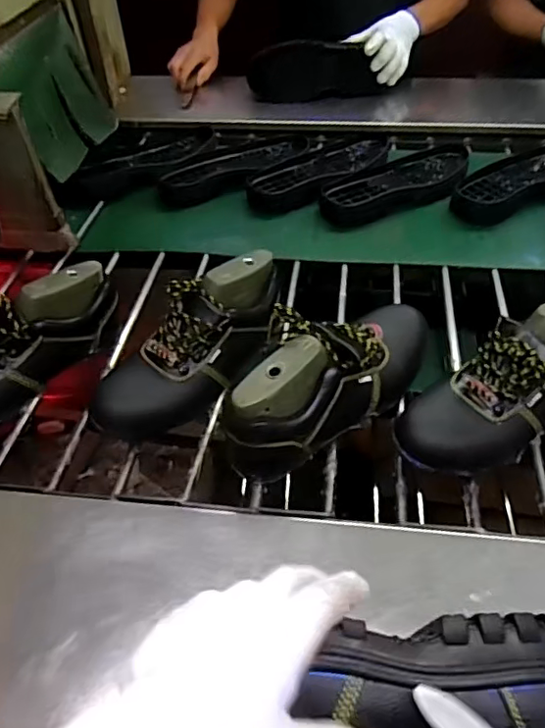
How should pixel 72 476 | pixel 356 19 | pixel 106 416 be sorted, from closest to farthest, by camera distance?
pixel 106 416, pixel 72 476, pixel 356 19

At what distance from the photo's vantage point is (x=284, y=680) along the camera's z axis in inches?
11.40

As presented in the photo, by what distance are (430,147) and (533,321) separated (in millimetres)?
592

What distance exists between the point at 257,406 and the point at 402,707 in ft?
0.842

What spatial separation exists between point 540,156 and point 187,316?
0.743 metres

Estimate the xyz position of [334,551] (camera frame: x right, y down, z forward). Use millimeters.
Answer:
(53, 160, 479)

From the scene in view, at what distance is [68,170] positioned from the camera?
92.2 centimetres

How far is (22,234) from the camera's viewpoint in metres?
0.800

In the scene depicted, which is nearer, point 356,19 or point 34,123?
point 34,123

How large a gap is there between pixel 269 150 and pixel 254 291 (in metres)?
0.480

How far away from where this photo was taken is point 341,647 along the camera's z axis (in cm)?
32.9

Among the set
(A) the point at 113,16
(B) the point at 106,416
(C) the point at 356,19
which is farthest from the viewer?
(C) the point at 356,19

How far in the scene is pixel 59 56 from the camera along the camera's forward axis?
927mm

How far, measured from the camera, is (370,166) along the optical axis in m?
0.958

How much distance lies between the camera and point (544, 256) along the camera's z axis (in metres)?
0.793

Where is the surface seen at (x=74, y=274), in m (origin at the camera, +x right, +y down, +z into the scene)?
(-0.232, -0.106, 0.646)

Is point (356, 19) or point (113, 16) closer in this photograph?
point (113, 16)

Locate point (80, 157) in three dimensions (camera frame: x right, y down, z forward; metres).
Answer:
(-0.341, -0.367, 0.968)

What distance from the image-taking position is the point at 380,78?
1.103 metres

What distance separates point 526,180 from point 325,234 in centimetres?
34.9

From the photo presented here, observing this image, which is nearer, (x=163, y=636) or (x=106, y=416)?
(x=163, y=636)

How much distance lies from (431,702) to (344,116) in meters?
1.078

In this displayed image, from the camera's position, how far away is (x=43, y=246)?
0.826 m
